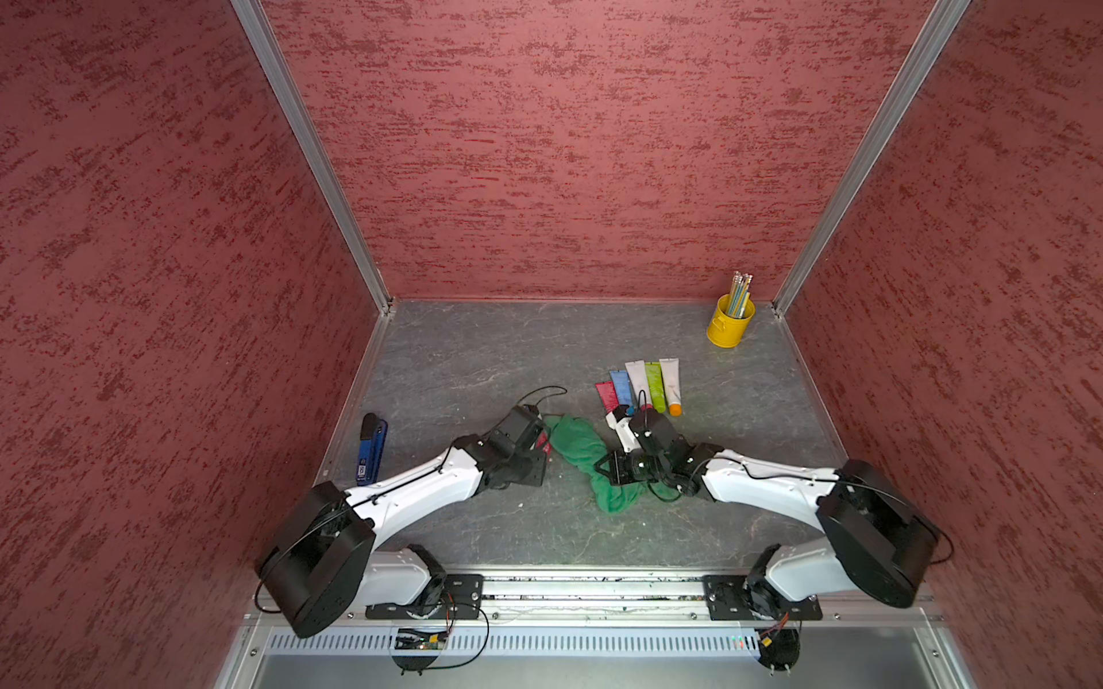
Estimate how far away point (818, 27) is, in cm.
74.2
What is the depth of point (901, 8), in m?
0.726
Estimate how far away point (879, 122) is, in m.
0.852
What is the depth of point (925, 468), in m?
0.779
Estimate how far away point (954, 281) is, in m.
0.724
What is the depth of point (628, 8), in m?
0.716
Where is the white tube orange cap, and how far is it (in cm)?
(670, 368), 107.8 cm
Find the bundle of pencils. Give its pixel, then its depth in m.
(740, 290), 1.059 m
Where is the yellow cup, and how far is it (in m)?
(725, 330), 1.081 m
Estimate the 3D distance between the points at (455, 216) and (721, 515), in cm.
91.3
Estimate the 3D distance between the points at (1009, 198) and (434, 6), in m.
0.973
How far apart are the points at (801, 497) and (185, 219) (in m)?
0.927
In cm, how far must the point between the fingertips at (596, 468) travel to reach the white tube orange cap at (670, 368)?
35.6
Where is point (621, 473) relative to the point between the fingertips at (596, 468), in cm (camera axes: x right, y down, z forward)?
4.1, -1.8, -9.4
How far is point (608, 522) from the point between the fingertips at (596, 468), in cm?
10.8
